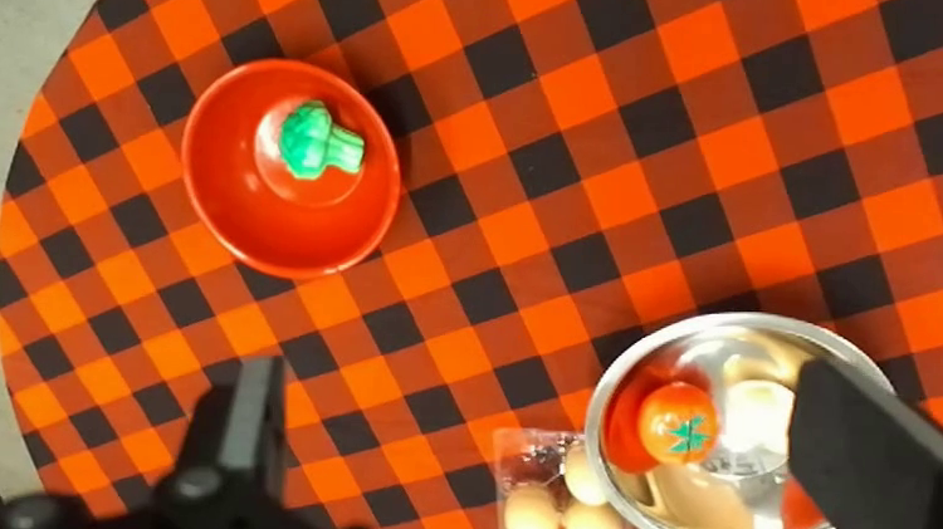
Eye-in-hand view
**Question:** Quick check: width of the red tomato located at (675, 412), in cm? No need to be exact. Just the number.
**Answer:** 5

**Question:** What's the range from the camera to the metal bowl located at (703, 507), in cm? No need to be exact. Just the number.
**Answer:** 69

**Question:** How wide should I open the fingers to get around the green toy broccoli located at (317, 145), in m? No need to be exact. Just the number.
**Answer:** 0.05

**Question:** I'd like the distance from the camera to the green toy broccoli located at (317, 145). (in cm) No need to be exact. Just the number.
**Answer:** 62

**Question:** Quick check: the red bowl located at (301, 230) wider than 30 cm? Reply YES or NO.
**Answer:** NO

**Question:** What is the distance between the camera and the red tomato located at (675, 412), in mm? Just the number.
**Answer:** 651

